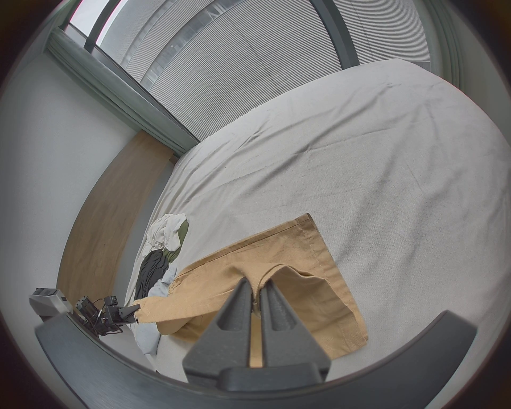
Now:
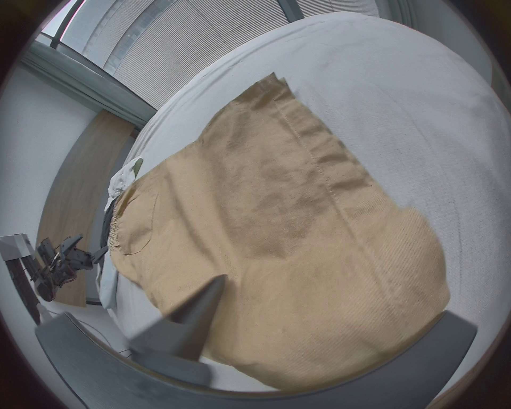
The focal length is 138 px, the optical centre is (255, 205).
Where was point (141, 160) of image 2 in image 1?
[187, 224]
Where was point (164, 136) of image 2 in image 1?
[217, 217]
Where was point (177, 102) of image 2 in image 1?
[226, 160]
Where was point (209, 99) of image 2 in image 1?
[276, 209]
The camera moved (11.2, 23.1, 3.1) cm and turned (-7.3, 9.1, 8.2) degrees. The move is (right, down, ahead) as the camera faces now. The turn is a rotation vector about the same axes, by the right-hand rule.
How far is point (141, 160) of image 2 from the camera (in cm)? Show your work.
Match in image 1: (187, 224)
Lens distortion: too large to triangulate
Depth by eye ≈ 43.3 cm
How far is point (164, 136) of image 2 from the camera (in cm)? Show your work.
Match in image 1: (217, 217)
Lens distortion: too large to triangulate
Depth by eye ≈ 36.8 cm
